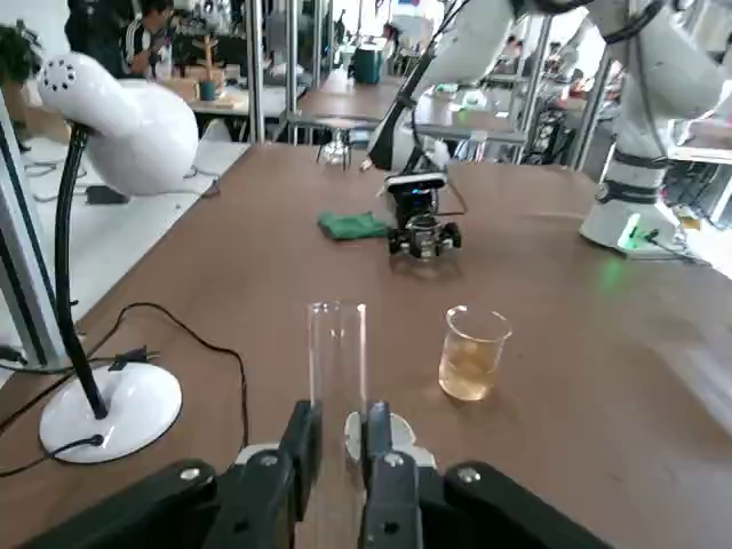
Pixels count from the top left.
- depth margin pixel column 517, row 196 over pixel column 627, row 303: 50.1 cm
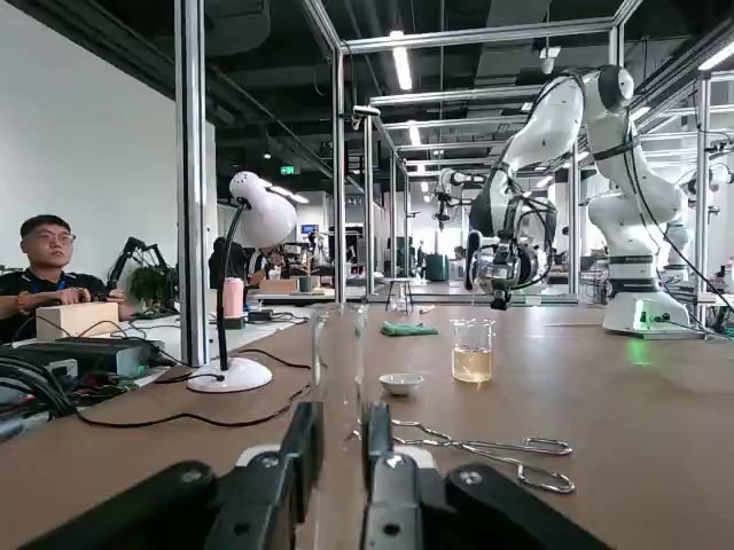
- depth margin the seated person at column 40, row 268 over pixel column 692, row 500: 160.6 cm
